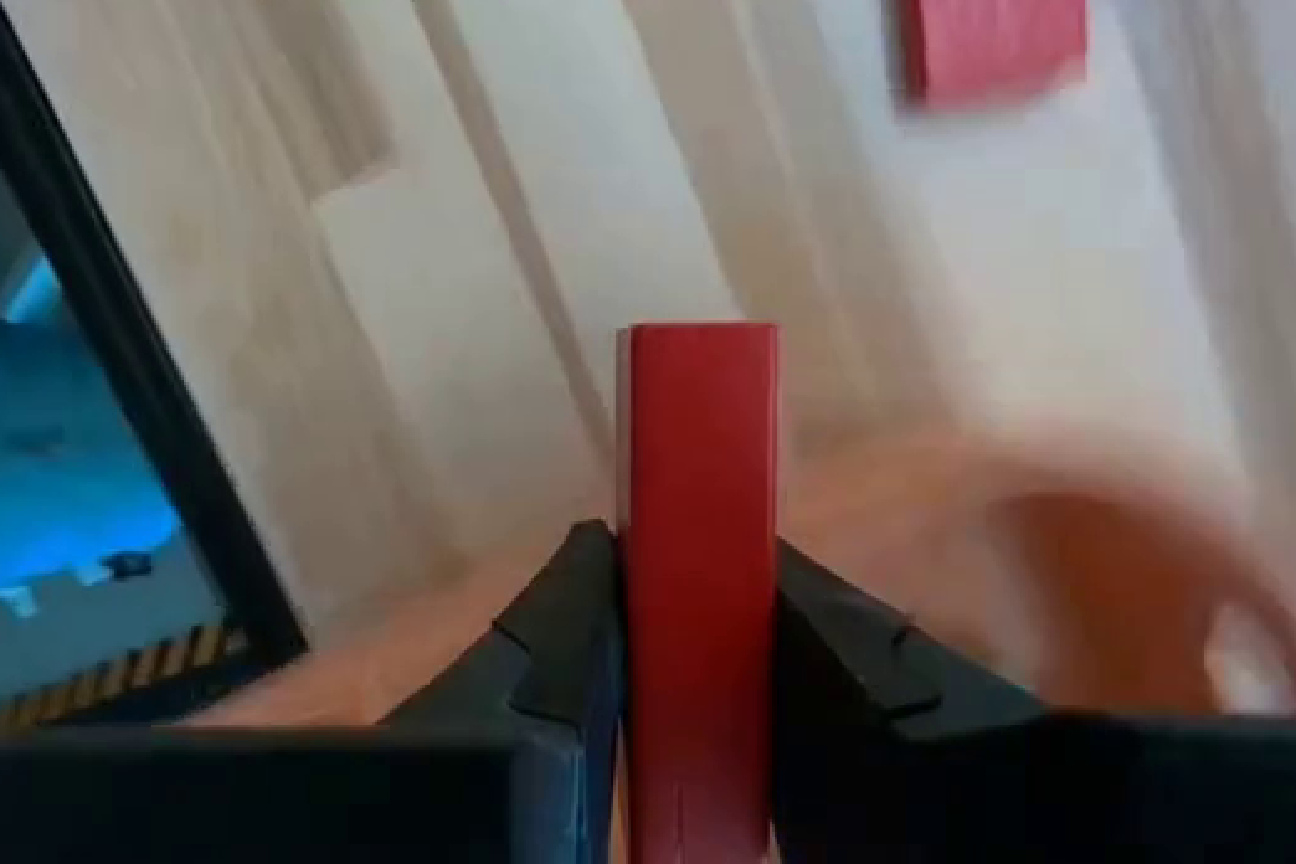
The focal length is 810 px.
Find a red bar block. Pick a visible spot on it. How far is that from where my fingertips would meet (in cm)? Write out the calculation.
Where the fingertips would meet: pixel (677, 562), depth ≈ 10.9 cm
Red bar block: pixel (696, 425), depth ≈ 8.0 cm
Ahead = object depth - fingertip depth = 8.0 - 10.9 = -2.9 cm
Right of the fingertips ≈ -0.1 cm
Down from the fingertips ≈ -1.8 cm
Distance = √(ahead² + right² + down²) = √((-2.9)² + (-0.1)² + (-1.8)²) = 3.4 cm
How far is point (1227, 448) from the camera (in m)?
0.171
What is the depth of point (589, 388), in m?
0.193
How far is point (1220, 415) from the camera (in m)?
0.170
